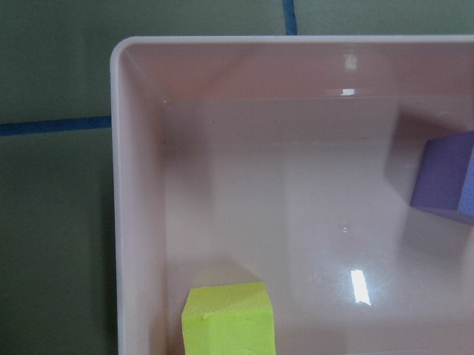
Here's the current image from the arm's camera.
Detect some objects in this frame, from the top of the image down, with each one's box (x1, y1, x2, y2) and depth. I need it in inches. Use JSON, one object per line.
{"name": "pink plastic bin", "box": [110, 36, 474, 355], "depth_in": 11.6}
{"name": "purple foam block", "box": [410, 131, 474, 225], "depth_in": 10.3}
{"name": "yellow-green foam block", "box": [181, 282, 276, 355], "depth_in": 9.0}

